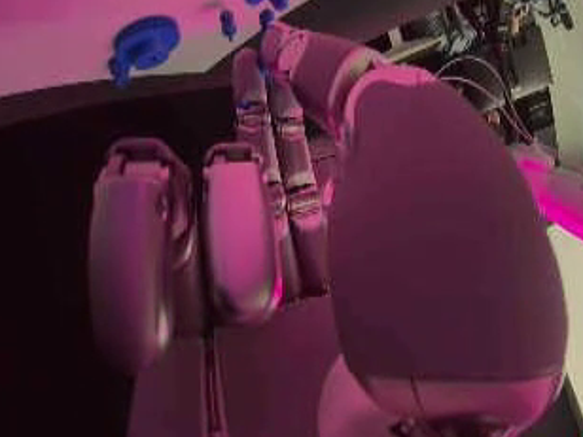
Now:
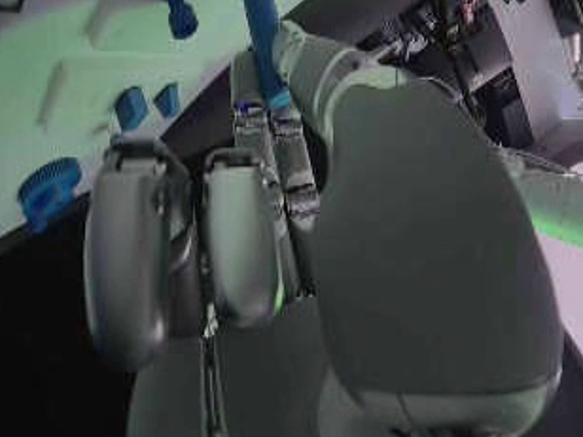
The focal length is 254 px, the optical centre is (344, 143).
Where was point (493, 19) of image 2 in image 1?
[538, 37]
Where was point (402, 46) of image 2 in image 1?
[446, 42]
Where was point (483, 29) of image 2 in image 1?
[527, 44]
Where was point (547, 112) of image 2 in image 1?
[578, 147]
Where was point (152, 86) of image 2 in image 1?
out of view
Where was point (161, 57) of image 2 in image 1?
out of view
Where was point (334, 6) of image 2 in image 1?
out of view
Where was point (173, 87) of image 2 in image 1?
out of view
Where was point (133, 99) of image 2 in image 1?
out of view
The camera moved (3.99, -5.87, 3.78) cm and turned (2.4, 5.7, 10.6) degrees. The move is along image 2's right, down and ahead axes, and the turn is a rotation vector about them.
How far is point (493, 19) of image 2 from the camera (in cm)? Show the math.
Match in image 1: (538, 37)
Lens distortion: too large to triangulate
Depth by eye: about 125.6 cm
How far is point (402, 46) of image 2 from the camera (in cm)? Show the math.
Match in image 1: (446, 42)
Lens distortion: too large to triangulate
Depth by eye: about 154.4 cm
